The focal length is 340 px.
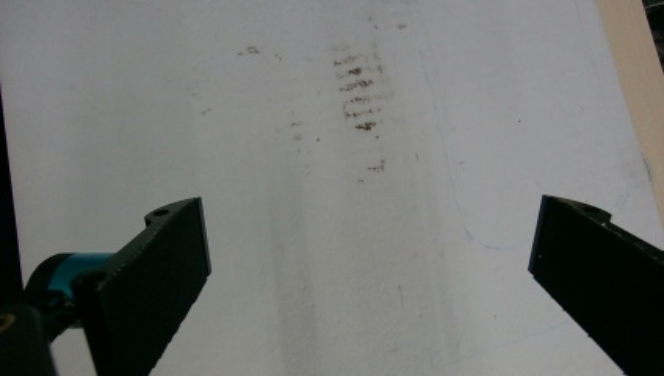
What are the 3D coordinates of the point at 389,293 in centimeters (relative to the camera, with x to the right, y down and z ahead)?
(4.3, 7.9, 25.2)

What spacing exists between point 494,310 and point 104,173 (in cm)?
30.2

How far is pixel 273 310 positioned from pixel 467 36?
27.5 cm

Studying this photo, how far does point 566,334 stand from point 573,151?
157mm

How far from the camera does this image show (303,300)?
0.785ft

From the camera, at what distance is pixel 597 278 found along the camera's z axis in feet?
0.246

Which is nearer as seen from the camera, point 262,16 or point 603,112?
point 262,16

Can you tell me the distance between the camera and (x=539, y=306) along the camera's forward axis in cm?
27.5

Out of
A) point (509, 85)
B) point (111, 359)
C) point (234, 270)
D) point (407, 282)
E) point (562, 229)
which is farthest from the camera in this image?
point (509, 85)

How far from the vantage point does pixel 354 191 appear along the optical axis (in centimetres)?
25.7

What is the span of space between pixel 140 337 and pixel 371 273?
0.199 m

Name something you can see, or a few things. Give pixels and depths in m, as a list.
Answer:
- stained sheet (360, 101): 0.267 m

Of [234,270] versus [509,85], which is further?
[509,85]

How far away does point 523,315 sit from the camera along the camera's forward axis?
271 millimetres

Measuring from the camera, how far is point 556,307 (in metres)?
0.278

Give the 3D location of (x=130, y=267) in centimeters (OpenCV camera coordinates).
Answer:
(-3.9, 1.5, 6.5)

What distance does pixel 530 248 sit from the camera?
0.280m

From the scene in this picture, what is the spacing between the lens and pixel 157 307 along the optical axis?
0.242 feet
